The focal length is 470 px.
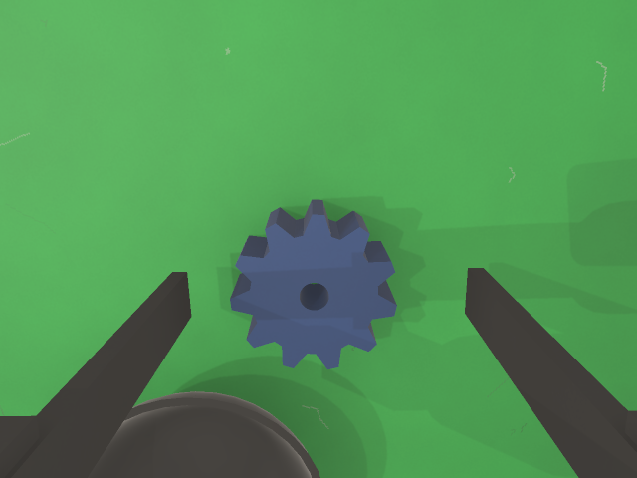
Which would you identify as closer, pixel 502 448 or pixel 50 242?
pixel 50 242

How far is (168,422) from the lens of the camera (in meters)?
0.187

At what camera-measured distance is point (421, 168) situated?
0.164 meters

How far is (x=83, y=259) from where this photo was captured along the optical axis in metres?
0.171

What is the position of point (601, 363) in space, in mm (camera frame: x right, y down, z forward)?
(113, 50, 188)

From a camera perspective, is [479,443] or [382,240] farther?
[479,443]

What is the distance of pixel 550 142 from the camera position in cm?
16.3

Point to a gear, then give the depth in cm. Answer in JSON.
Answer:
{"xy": [314, 307], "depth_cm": 15.6}

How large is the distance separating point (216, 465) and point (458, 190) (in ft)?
0.477

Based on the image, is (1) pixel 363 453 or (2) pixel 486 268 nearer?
(2) pixel 486 268

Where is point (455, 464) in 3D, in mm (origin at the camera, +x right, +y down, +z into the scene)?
(58, 96, 200)

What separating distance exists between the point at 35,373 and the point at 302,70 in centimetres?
15.4

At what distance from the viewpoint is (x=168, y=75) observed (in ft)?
0.505

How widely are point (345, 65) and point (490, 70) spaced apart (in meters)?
0.048

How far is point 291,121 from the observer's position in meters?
0.159

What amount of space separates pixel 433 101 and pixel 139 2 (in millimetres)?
99

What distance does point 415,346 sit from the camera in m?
0.184

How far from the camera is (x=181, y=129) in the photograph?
0.159 metres
